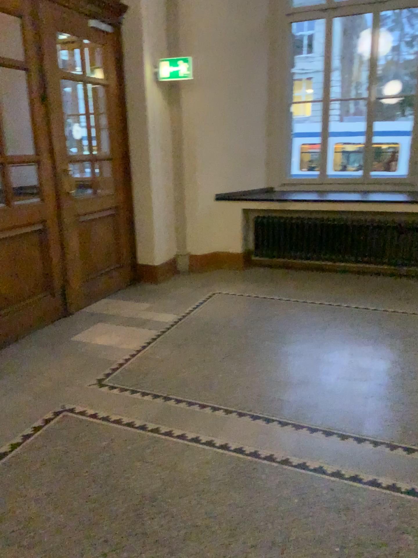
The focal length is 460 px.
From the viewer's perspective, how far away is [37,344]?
11.9 ft

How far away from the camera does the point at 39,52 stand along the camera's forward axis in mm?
3680

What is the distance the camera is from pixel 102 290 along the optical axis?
478 centimetres

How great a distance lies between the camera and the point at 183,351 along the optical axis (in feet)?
11.4

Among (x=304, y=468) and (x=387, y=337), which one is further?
(x=387, y=337)

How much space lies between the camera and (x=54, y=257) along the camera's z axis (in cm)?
407

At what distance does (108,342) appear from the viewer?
364cm

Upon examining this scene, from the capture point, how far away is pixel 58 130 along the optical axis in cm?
397

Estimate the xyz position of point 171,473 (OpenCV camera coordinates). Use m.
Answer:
(-0.17, 0.94, 2.17)

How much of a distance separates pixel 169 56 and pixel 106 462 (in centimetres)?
422

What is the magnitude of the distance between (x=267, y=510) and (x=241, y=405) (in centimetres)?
82

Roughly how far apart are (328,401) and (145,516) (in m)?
1.31

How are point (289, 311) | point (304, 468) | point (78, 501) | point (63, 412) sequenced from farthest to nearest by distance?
point (289, 311), point (63, 412), point (304, 468), point (78, 501)

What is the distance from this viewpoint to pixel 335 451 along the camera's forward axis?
90.2 inches

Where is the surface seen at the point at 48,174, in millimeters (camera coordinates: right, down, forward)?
(-1360, -835, 3910)

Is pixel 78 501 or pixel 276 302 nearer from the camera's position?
pixel 78 501

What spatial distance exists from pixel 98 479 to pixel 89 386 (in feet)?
2.98

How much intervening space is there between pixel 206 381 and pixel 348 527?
134 cm

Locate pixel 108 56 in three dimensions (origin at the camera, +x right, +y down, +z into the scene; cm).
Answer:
(-97, -212, 452)

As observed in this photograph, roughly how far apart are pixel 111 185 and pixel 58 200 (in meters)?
0.84

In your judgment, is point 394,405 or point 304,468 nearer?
point 304,468

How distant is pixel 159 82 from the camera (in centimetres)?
496

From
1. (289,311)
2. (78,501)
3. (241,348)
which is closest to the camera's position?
(78,501)
